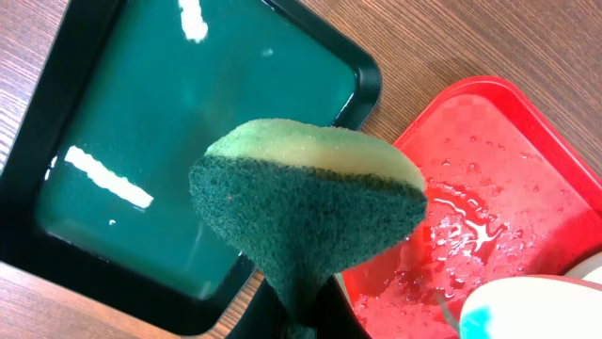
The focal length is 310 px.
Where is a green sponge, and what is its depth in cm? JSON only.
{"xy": [306, 189], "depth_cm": 6.9}
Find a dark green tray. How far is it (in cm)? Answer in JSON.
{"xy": [147, 89], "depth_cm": 22.8}
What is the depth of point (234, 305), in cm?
30.0
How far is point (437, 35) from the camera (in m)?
0.23
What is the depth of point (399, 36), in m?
0.23
